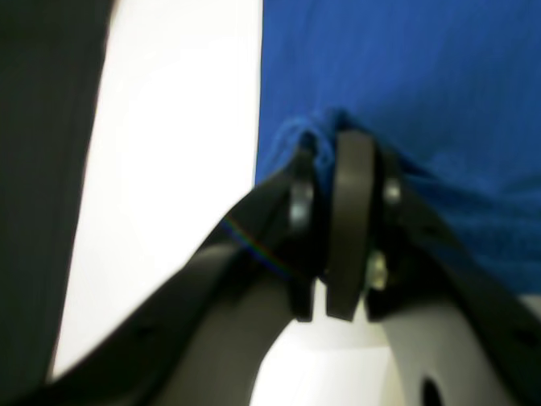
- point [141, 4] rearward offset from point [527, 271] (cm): 8.0
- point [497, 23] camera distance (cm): 22.7
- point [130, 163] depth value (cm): 24.8
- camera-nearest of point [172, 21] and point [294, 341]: point [294, 341]
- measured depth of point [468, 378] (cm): 6.2
